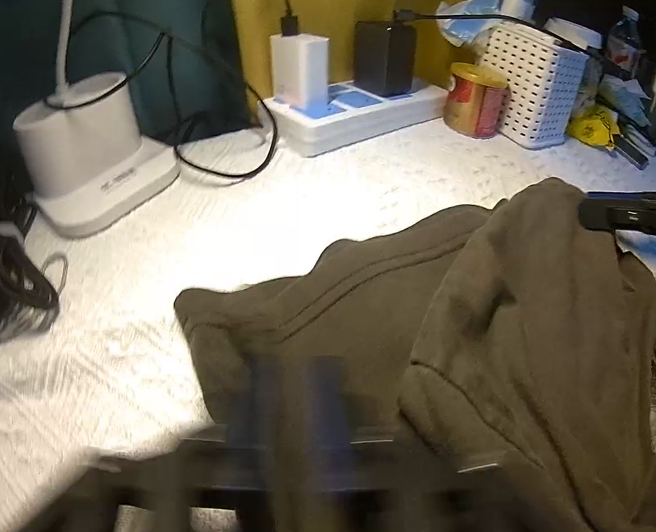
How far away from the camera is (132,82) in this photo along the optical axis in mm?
207

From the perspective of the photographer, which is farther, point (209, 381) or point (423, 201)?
point (423, 201)

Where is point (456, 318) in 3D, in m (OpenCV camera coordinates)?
(0.046, 0.018, 0.119)

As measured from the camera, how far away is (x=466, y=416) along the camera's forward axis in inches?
3.82

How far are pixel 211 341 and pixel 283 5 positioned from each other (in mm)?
245

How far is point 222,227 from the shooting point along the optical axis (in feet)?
0.617

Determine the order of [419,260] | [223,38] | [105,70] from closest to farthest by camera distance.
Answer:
[419,260], [105,70], [223,38]

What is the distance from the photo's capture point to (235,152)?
246 millimetres

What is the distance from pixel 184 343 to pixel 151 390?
25 millimetres

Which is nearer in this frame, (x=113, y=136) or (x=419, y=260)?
(x=419, y=260)

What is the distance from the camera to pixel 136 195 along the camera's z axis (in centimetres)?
19.3

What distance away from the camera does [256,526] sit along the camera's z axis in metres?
0.081

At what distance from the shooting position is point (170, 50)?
0.683 feet

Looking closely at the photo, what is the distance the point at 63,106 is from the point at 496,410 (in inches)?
10.70

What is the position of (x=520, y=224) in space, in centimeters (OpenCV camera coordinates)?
(9.6, -2.1, 15.3)

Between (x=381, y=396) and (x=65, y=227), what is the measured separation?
0.199 m

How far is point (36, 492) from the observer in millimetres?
76

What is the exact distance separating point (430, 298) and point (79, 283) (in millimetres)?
171

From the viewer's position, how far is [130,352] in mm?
127

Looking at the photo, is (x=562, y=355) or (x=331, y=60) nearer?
(x=562, y=355)

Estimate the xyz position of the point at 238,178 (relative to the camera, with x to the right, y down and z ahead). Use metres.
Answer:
(-0.058, -0.059, 0.221)

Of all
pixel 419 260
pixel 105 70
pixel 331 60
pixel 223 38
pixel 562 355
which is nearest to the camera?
pixel 562 355

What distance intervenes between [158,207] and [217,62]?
0.440 ft
